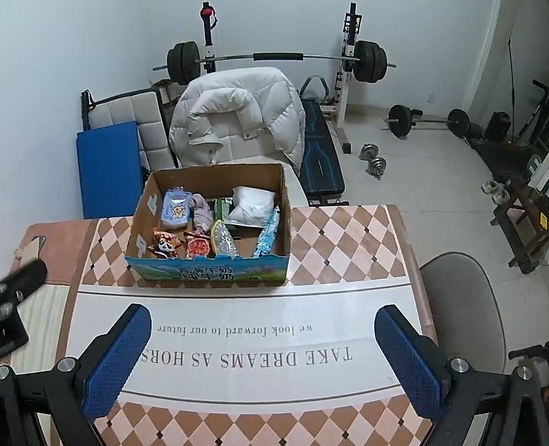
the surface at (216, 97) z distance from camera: 39 inches
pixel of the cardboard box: (141, 229)
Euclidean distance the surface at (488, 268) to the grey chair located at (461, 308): 55 inches
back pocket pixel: Not found
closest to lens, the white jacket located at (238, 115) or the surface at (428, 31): The white jacket located at (238, 115)
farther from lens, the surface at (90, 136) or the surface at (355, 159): The surface at (355, 159)
